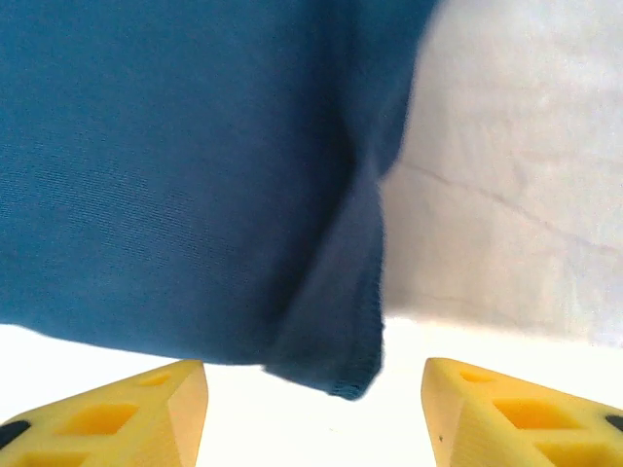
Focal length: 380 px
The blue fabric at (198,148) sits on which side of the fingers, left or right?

left

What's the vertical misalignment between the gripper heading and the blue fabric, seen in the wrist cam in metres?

0.048 up

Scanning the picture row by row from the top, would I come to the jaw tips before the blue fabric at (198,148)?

no

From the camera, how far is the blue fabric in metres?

0.101

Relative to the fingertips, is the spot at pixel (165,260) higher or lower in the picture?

higher

